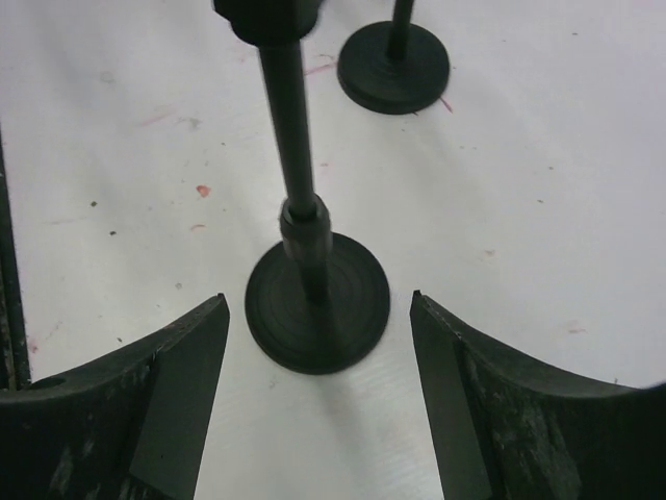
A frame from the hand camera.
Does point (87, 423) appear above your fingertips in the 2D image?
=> No.
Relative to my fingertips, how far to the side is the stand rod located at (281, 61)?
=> To be in line with the stand rod located at (281, 61), the fingertips should slide 0.7 centimetres left.
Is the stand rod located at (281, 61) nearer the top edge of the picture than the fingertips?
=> Yes.
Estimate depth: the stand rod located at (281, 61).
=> The camera is separated from the stand rod located at (281, 61) by 9.6 centimetres.
